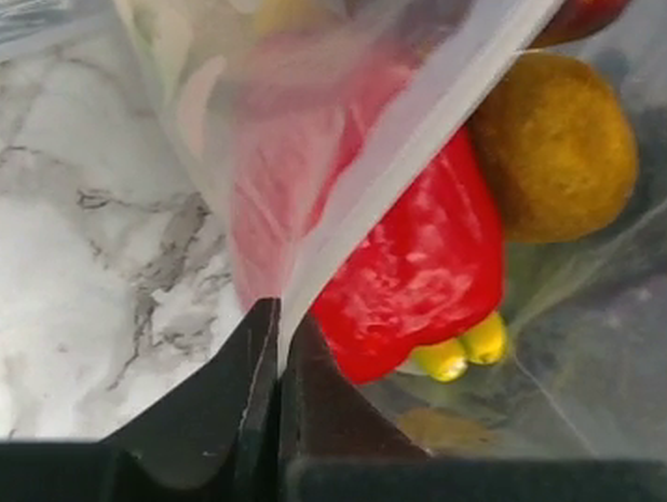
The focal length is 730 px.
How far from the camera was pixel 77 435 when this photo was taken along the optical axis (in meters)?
0.30

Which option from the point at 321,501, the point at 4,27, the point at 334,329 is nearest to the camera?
the point at 321,501

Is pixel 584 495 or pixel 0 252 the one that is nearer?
pixel 584 495

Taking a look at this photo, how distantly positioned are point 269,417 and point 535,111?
0.447ft

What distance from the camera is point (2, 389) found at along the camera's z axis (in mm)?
283

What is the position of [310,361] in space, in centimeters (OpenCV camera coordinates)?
(-0.4, 1.6, 10.9)

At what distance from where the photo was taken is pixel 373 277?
0.18m

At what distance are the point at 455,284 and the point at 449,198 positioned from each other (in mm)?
22

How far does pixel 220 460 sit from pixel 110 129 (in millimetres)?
250

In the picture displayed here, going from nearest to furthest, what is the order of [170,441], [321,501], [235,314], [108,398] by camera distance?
[321,501]
[170,441]
[108,398]
[235,314]

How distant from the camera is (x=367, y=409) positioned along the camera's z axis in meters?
0.09

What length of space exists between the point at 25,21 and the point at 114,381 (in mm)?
149

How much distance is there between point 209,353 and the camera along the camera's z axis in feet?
1.09

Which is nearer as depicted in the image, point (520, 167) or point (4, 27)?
point (520, 167)

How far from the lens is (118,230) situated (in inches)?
11.99

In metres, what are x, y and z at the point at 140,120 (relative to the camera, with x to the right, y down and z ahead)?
(-0.082, -0.055, 0.306)

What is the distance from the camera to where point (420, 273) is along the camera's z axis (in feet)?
0.61

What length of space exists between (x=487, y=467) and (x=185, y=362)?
305 mm

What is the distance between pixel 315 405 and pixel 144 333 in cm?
23.7

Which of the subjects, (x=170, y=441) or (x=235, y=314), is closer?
(x=170, y=441)

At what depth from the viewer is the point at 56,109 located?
11.25 inches

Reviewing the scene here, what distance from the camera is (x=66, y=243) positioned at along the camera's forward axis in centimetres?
29.3

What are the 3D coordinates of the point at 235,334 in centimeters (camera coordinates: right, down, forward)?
(-1.7, 1.4, 12.3)
